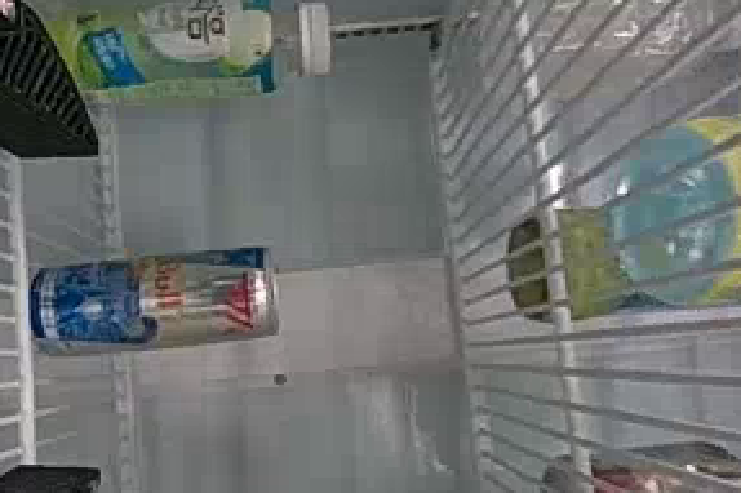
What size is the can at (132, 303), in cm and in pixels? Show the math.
True size ~ 13.1 cm
Endpoints: (33, 312), (275, 292)
Apparent size = sqrt((275 - 33)**2 + (312 - 292)**2) = 243 px
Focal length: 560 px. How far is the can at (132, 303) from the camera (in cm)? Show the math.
Distance = focal length * true size / apparent size = 560 * 13.1 / 243 = 30.2 cm
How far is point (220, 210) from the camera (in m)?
0.48
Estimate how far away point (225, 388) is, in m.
0.47
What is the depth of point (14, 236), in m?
0.30
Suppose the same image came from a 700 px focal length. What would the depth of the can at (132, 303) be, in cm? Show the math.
Distance = focal length * true size / apparent size = 700 * 13.1 / 243 = 37.7 cm
